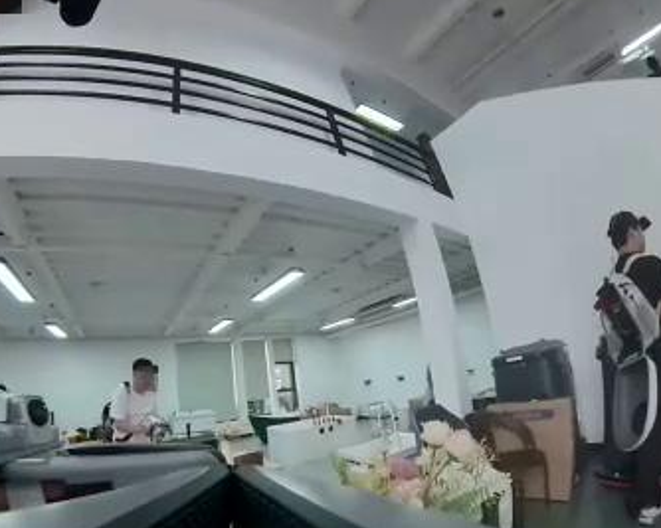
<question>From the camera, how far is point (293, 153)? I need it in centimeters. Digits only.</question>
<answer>225.8</answer>
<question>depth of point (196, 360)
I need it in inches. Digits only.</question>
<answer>207.9</answer>
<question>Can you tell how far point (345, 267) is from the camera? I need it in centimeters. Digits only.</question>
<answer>449.6</answer>
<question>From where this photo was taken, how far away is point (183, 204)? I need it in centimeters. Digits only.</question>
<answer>238.3</answer>
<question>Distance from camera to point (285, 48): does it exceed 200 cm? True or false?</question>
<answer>True.</answer>
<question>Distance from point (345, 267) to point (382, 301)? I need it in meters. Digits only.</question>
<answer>2.004</answer>
